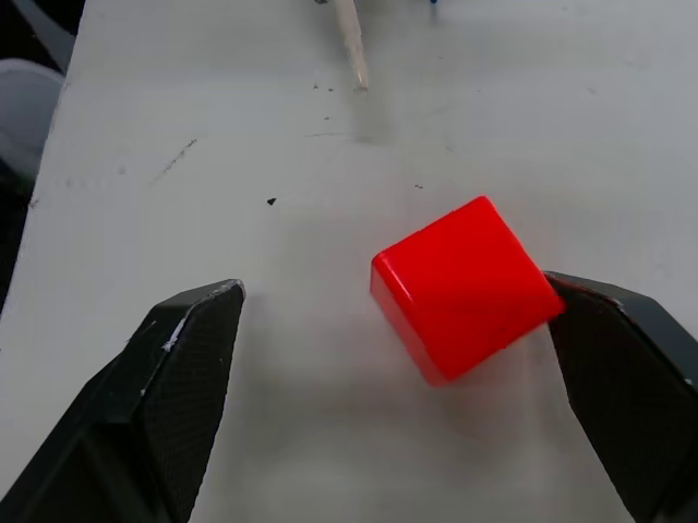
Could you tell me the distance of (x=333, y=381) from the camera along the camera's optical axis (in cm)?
10.3

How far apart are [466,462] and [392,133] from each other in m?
0.090

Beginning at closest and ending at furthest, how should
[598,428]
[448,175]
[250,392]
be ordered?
1. [598,428]
2. [250,392]
3. [448,175]

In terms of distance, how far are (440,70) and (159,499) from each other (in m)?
0.132

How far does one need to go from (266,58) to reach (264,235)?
6.2cm

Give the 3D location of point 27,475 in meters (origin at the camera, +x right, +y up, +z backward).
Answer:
(-0.039, -0.027, -0.052)

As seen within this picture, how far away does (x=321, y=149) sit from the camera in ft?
0.416

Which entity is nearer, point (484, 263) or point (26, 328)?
point (484, 263)

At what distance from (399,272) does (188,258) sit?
0.063m

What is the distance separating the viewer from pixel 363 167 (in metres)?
0.125

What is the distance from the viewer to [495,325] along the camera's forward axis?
0.268 feet

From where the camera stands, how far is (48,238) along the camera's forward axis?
0.121 metres

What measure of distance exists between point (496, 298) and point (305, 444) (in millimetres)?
54

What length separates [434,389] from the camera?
0.101 m

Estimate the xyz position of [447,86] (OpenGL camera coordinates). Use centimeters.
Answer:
(3.1, 5.3, -13.3)

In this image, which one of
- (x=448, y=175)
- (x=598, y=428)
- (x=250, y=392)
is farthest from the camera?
(x=448, y=175)

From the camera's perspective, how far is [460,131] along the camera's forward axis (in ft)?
0.419

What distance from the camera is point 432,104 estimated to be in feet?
0.430

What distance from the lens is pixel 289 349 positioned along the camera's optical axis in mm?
107

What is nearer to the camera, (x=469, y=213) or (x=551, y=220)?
(x=469, y=213)

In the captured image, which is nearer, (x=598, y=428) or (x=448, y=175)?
(x=598, y=428)

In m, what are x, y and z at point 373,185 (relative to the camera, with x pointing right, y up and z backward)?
(0.007, 0.020, -0.122)

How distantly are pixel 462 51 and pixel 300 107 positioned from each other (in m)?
0.056
